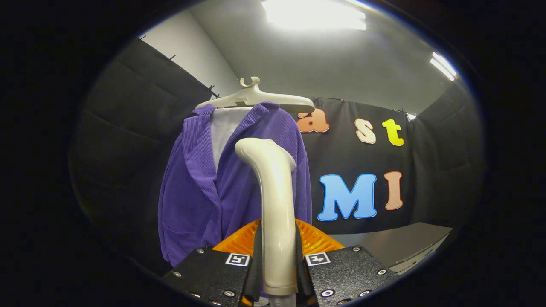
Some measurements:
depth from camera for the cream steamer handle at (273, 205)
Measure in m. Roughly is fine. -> 0.12
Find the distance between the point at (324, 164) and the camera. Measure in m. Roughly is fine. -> 0.78
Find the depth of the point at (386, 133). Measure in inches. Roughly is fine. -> 30
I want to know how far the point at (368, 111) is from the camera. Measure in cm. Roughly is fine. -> 86
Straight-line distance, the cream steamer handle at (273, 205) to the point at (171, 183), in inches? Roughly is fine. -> 11
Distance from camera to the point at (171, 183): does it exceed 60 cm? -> no
